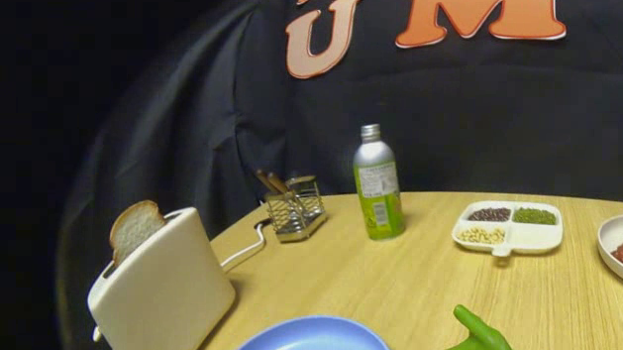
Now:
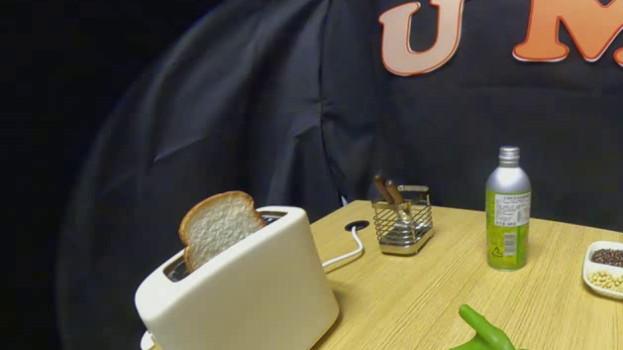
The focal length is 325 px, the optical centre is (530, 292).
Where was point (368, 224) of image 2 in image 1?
[271, 220]
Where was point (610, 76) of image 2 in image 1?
[488, 49]
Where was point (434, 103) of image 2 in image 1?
[330, 98]
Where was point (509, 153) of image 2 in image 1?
[370, 129]
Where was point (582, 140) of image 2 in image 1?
[463, 111]
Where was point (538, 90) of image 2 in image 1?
[422, 72]
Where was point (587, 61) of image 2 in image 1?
[464, 38]
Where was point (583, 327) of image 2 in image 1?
[447, 282]
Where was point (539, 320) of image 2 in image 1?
[403, 280]
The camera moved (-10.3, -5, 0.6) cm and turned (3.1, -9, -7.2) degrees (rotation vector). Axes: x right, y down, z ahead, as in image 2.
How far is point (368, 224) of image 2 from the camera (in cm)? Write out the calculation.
Match in image 1: (271, 220)
Lens distortion: too large to triangulate
Estimated depth ≈ 60.4 cm
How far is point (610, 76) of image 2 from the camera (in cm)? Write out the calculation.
Match in image 1: (488, 49)
Lens distortion: too large to triangulate
Estimated depth ≈ 48.6 cm
